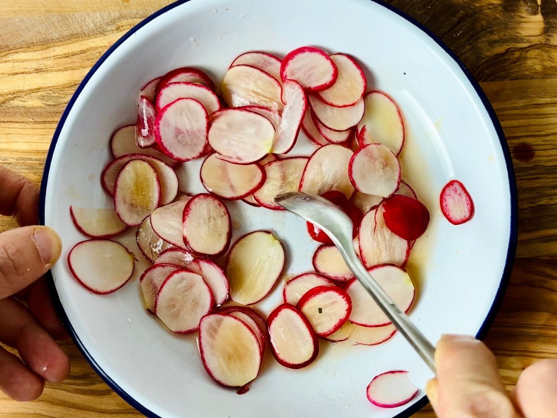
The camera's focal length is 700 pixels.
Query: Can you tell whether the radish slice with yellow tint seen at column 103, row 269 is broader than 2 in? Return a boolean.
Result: false
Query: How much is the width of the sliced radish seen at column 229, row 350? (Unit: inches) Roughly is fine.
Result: ~1 in
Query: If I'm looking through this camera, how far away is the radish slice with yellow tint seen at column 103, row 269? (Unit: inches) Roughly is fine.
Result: ~12 in
